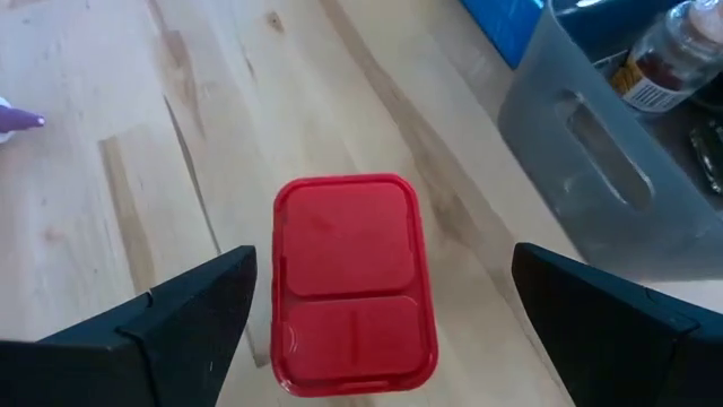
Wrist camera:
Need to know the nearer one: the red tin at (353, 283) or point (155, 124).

The red tin at (353, 283).

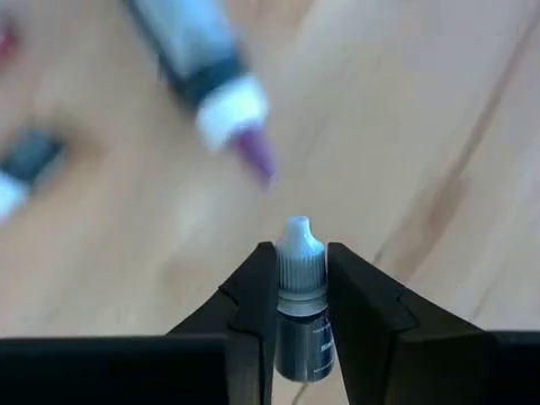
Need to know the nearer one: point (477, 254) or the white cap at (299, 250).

The white cap at (299, 250).

